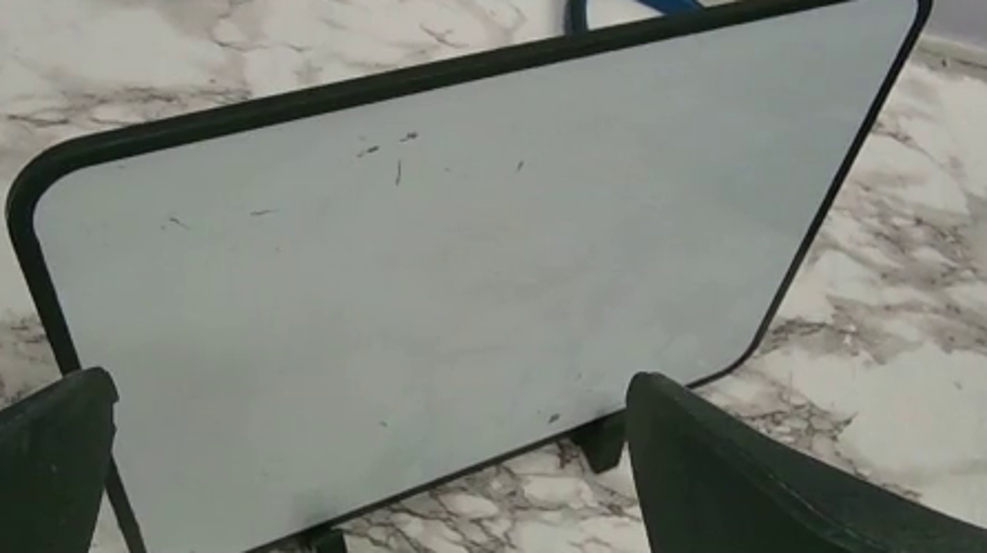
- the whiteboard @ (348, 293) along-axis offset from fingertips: 3.4in
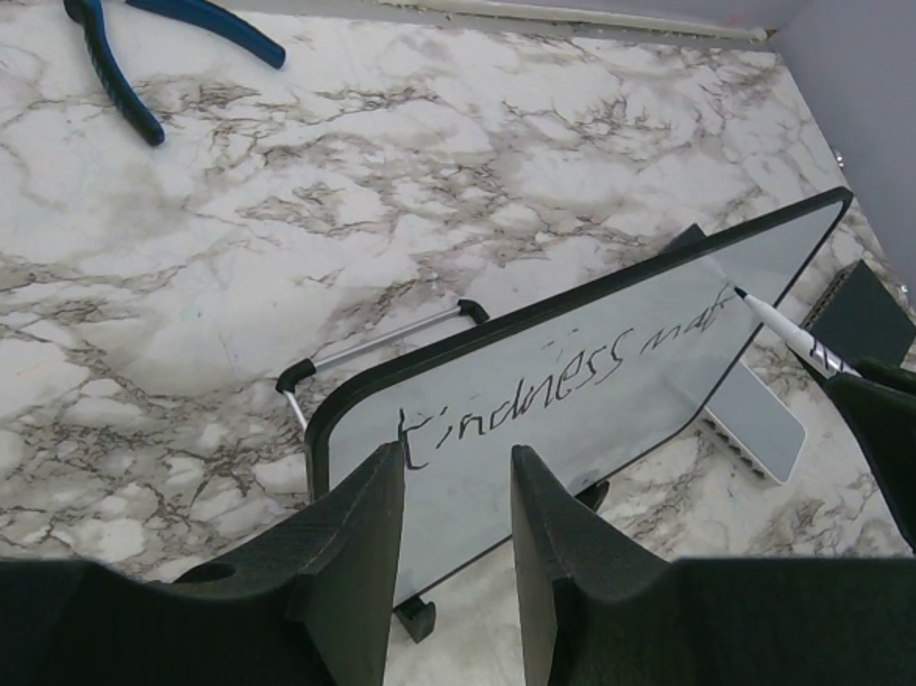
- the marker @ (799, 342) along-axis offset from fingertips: 4.5in
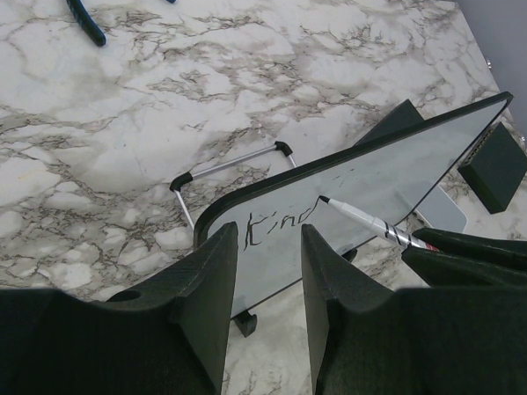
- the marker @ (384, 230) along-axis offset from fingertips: 1.2in
